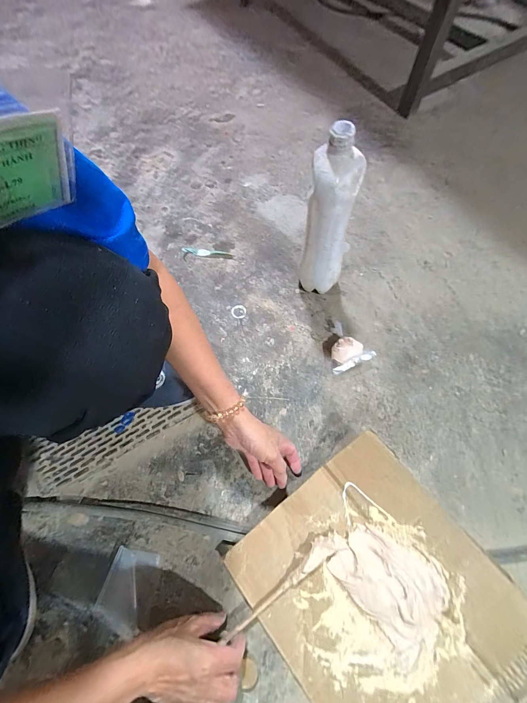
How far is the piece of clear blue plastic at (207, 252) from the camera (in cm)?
63.7
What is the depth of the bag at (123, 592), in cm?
41.2
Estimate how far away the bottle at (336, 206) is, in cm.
46.6
